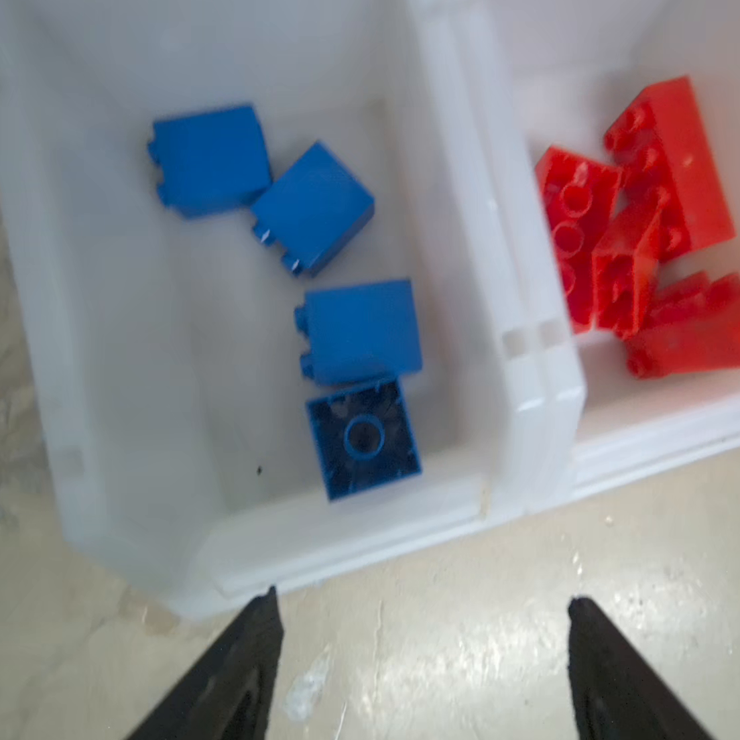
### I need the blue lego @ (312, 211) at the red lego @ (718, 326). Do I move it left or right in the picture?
right

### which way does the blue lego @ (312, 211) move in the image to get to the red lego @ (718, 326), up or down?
down

